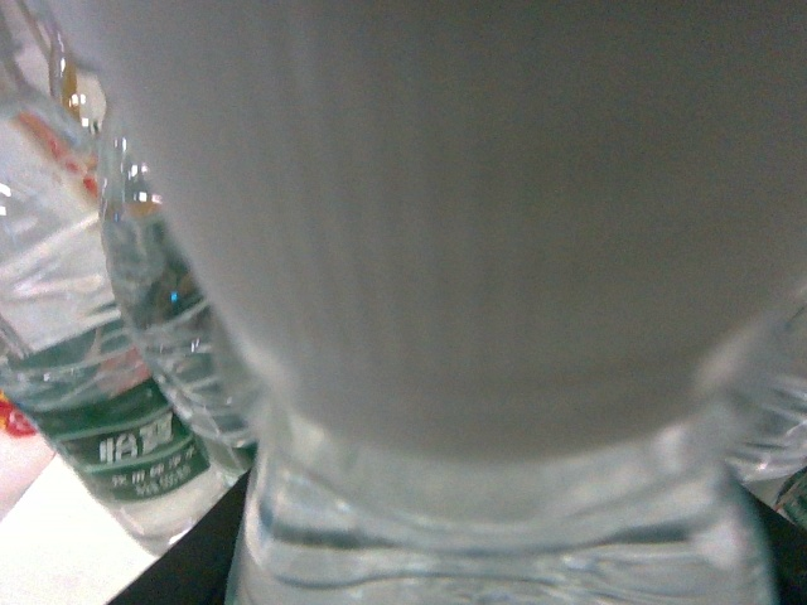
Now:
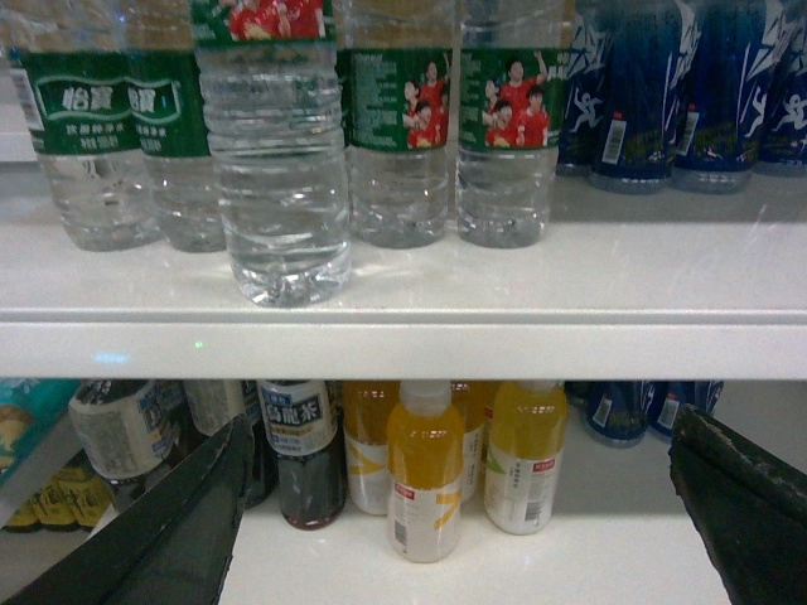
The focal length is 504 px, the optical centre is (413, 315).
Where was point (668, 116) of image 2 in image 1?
out of view
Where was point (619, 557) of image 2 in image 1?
out of view
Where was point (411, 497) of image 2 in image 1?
out of view
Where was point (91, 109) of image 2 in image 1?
[142, 452]
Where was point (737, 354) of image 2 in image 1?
out of view
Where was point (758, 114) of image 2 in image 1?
out of view
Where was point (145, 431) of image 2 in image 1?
out of view
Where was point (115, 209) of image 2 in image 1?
hidden
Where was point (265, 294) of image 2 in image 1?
out of view
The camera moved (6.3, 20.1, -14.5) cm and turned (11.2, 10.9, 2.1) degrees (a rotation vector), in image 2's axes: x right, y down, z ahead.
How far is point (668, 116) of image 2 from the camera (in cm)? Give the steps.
Match in image 1: out of view, so can't triangulate
Depth by eye: about 40.9 cm
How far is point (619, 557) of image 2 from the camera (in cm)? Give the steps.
Match in image 1: out of view, so can't triangulate
Depth by eye: about 46.1 cm
